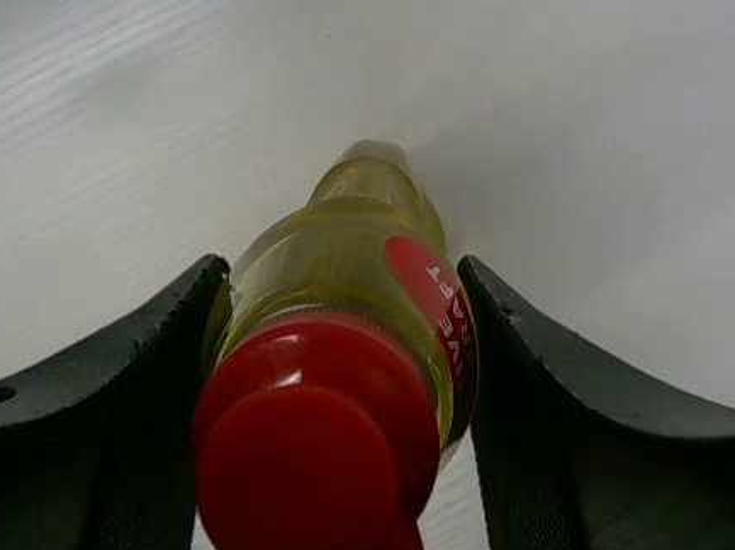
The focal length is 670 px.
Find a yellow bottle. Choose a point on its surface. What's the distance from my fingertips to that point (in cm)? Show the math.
Where the fingertips would meet: pixel (341, 272), depth: about 14.9 cm
Yellow bottle: pixel (342, 350), depth: about 8.5 cm
Ahead = object depth - fingertip depth = 8.5 - 14.9 = -6.4 cm
Right of the fingertips: about 0.2 cm
Down from the fingertips: about 0.1 cm
Total distance = sqrt(ahead^2 + right^2 + down^2) = sqrt((-6.4)^2 + 0.2^2 + 0.1^2) = 6.4 cm
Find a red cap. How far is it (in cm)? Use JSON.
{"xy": [314, 421], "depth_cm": 8.0}
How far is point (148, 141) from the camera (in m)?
0.271
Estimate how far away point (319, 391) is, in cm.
8.0
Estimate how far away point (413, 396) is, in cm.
8.5
